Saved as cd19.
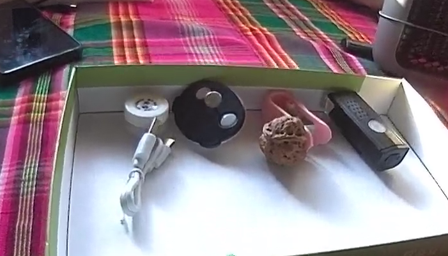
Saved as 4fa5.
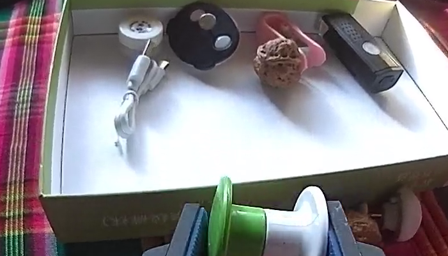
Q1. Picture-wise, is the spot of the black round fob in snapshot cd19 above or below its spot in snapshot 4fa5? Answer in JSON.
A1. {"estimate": "below"}

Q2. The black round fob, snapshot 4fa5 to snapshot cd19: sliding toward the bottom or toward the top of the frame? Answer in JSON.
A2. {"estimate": "toward the bottom"}

